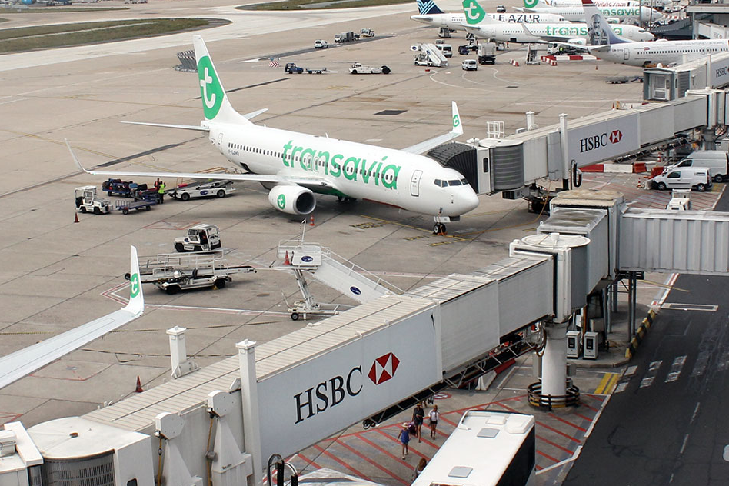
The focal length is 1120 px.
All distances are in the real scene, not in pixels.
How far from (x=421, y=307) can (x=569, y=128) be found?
96.4ft

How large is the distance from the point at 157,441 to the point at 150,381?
47.8ft

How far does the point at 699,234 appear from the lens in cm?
3942

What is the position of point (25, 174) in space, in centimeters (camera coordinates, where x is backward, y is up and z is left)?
(-7172, 443, 2221)

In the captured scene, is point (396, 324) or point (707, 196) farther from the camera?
point (707, 196)

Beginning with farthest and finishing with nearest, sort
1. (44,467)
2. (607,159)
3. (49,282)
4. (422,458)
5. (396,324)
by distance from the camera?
(607,159) > (49,282) > (422,458) > (396,324) > (44,467)

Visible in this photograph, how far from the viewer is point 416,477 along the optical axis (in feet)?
95.9

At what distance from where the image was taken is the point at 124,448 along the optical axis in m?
22.1

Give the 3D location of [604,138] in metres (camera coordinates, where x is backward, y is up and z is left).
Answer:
(-57.95, 5.40, -12.19)

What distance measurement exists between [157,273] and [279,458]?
23942 millimetres

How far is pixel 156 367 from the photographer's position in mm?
38490

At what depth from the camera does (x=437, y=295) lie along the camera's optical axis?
30019 millimetres

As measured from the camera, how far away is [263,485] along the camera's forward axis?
25979mm

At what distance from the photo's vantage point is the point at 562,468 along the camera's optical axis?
1263 inches

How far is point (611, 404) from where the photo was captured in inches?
1445

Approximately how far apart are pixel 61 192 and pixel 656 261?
129ft

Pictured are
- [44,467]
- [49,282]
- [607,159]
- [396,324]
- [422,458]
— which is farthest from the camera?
[607,159]

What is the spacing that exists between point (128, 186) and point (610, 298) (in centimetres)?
3279

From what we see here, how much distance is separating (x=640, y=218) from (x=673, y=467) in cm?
1044

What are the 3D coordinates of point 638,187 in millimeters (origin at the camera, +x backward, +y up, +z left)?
(-68777, 3416, -16480)

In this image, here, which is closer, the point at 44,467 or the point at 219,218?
the point at 44,467

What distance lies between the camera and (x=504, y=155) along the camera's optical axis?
54121 millimetres

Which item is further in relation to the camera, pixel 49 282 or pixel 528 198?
pixel 528 198
